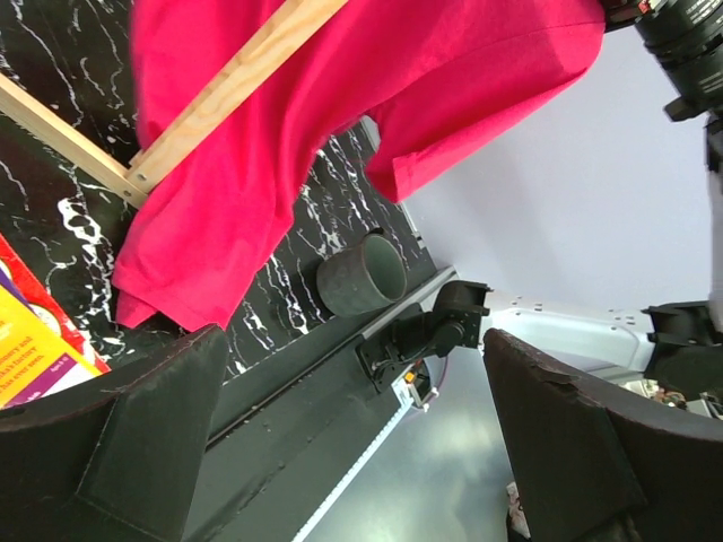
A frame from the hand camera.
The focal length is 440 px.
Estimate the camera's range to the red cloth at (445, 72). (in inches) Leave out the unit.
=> 15.1
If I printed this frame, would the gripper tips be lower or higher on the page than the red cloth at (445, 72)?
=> lower
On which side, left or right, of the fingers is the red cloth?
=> right
